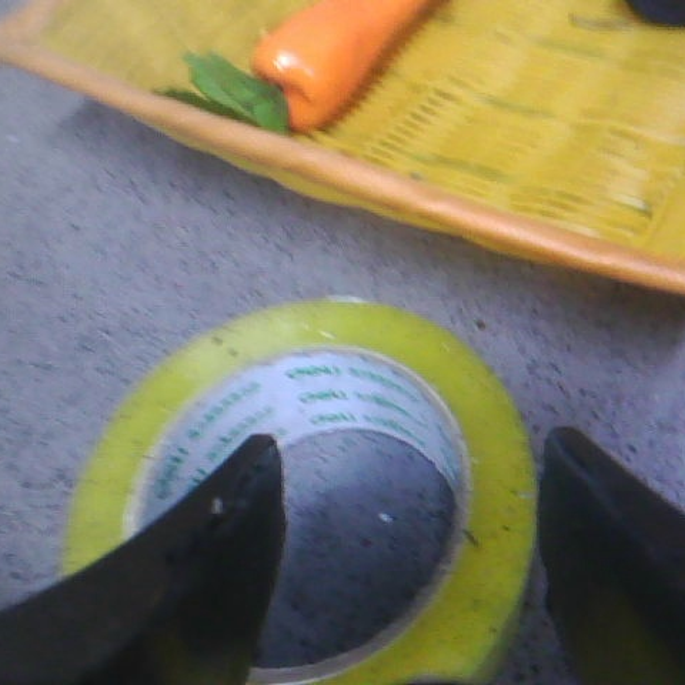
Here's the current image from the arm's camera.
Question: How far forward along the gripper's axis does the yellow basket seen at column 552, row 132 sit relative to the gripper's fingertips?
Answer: 194 mm ahead.

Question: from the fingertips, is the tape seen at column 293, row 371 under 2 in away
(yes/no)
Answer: no

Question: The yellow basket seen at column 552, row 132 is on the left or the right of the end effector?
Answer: Hmm, right.

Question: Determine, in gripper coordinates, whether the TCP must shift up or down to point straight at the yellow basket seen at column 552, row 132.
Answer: It's up.

